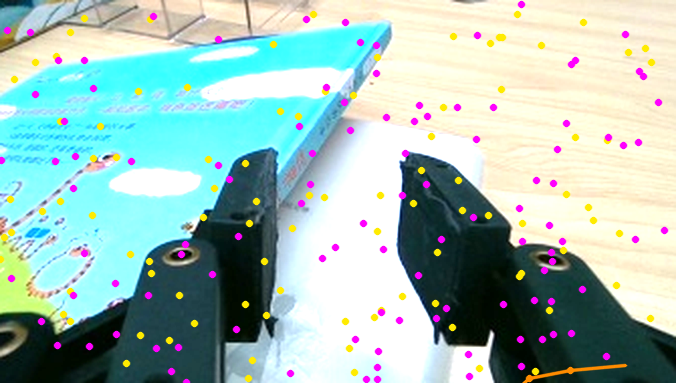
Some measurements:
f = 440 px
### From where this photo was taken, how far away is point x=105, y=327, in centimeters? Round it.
approximately 6 centimetres

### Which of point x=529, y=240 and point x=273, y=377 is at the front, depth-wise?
point x=273, y=377

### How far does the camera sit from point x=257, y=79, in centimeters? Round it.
approximately 18 centimetres

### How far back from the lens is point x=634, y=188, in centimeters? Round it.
approximately 23 centimetres

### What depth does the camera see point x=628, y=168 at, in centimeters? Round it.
approximately 24 centimetres

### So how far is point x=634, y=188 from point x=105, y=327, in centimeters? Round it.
approximately 25 centimetres

